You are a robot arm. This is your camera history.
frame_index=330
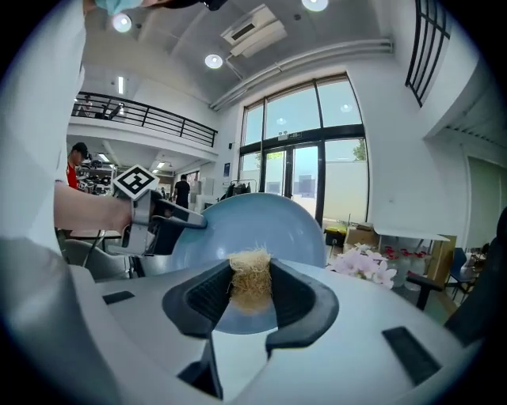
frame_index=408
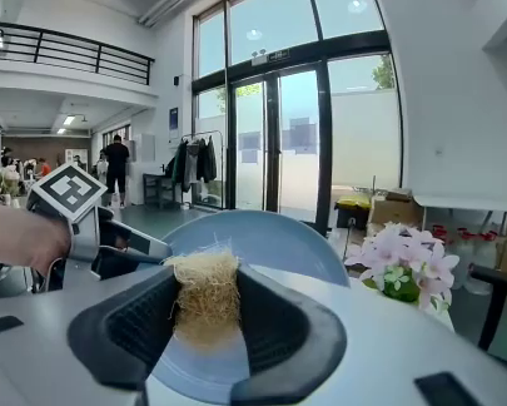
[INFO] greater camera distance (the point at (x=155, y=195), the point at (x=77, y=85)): the point at (x=155, y=195)
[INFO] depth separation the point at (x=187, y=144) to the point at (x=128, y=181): 0.68 m
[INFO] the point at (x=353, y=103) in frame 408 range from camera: 2.20 m
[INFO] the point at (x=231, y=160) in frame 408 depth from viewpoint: 3.20 m
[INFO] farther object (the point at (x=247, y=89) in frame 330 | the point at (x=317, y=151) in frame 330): the point at (x=247, y=89) in frame 330
